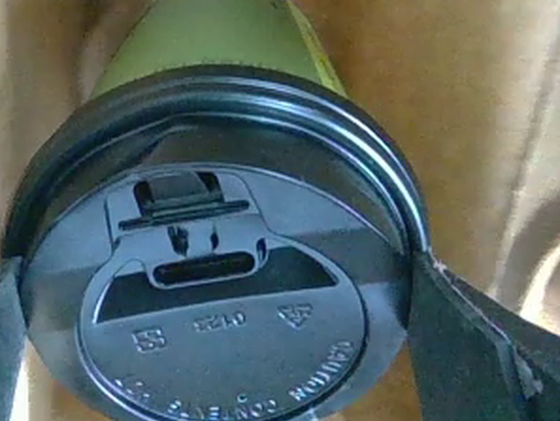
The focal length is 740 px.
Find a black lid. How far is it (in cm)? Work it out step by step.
Location: (217, 225)
Opposite edges: (16, 205), (407, 295)
Span in pixels = sqrt((407 - 16)^2 + (295 - 205)^2) = 401 px
Real span: about 7.5 cm
Distance = focal length * real span / span in pixels = 740 * 7.5 / 401 = 13.8 cm
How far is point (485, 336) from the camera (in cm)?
9.9
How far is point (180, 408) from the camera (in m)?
0.150
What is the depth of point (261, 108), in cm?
13.1
